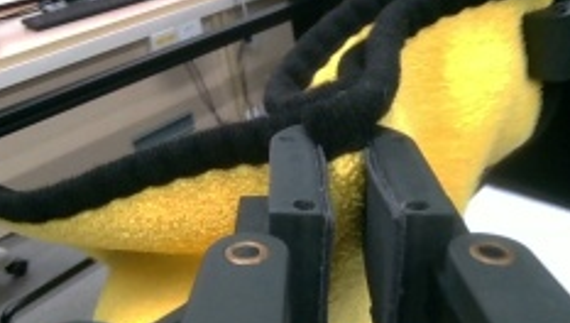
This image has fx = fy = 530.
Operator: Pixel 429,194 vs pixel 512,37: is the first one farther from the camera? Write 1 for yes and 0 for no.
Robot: 0
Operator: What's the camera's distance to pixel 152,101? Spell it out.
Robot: one hundred fifty-two centimetres
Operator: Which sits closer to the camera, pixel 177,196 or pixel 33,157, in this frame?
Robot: pixel 177,196
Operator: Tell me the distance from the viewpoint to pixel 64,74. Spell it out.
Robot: one hundred twenty-nine centimetres
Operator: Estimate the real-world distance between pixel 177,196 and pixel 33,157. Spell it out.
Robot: one hundred thirty-six centimetres
